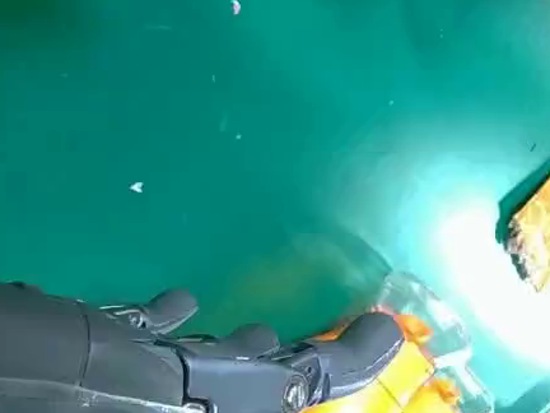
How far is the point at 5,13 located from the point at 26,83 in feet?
0.072

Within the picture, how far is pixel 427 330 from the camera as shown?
0.304 m

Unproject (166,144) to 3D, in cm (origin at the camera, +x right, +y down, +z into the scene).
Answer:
(-4.1, -2.3, 20.7)

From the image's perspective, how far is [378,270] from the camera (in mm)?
332

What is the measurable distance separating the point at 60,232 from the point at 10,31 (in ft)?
0.250

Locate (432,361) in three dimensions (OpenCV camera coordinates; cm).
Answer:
(8.6, 8.5, 30.6)

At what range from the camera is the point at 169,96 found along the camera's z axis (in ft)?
0.646

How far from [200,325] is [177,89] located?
5.00 inches

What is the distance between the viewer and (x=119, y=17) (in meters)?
0.172

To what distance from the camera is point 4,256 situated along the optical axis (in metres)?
0.197

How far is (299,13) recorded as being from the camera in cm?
20.6

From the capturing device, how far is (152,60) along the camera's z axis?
0.611 ft

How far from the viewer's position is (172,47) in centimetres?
18.7

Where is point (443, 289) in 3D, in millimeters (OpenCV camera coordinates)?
(117, 58, 386)

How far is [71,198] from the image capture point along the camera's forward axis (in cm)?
19.8
